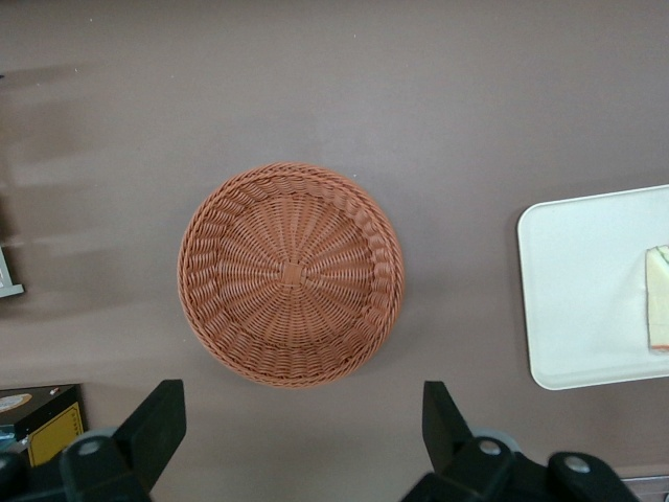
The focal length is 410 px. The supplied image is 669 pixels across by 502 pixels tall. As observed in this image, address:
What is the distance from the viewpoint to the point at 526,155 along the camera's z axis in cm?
54.4

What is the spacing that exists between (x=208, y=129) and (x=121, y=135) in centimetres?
12.4

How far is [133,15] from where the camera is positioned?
543 mm

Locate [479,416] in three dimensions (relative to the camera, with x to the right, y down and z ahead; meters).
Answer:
(0.207, 0.233, 0.588)

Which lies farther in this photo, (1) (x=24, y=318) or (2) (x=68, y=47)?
(1) (x=24, y=318)

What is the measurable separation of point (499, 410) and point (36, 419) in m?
0.626

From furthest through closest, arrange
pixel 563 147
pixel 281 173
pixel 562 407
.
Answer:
pixel 562 407, pixel 563 147, pixel 281 173

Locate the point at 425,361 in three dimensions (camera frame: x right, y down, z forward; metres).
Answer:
(0.127, 0.150, 0.581)

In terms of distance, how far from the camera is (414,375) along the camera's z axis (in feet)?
1.918

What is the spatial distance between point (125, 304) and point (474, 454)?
59.7 centimetres

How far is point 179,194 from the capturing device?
567mm

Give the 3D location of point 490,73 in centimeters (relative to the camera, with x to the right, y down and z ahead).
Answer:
(20.3, -24.2, 53.3)

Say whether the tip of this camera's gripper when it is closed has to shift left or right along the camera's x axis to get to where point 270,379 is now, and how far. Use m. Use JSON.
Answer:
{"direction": "left", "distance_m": 0.077}

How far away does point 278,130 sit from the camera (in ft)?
1.810

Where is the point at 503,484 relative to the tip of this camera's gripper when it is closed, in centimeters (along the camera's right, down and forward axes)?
(5.0, 0.0, -7.1)

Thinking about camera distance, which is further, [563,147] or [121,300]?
[121,300]

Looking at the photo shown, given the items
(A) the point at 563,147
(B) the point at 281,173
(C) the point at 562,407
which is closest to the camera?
(B) the point at 281,173

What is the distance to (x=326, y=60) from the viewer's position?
53.9 cm

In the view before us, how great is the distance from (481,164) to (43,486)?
21.74 inches

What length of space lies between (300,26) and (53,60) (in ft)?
1.124

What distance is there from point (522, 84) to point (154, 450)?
58.4 centimetres

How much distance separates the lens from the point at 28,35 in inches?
21.72

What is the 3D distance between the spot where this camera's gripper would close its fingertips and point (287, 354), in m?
0.417

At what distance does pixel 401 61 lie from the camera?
0.536 m

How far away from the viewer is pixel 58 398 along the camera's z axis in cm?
56.0

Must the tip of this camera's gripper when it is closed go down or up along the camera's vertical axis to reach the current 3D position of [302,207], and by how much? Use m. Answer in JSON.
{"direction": "up", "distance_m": 0.118}

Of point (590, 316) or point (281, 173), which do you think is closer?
point (281, 173)
